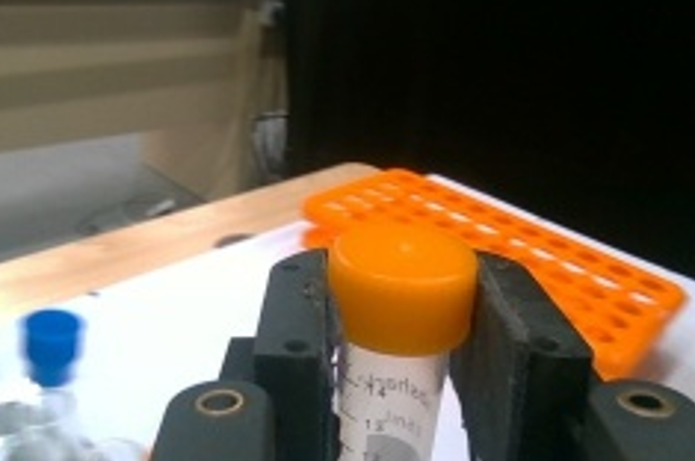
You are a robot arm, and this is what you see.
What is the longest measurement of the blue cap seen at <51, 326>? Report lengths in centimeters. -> Estimated 2.1 cm.
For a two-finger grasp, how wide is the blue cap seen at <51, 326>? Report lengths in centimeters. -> Close to 1.4 cm.
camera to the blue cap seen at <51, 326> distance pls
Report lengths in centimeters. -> 18.0 cm or so.
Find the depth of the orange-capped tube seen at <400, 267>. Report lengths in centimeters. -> 9.8 cm or so.
